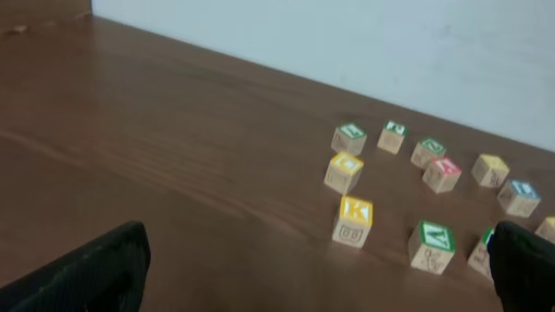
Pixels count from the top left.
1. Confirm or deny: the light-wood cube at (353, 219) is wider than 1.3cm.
yes
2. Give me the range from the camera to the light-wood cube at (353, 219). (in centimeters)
31.6cm
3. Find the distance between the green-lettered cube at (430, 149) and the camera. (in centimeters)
45.5cm
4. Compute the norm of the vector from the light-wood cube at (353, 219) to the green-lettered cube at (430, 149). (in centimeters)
18.7cm
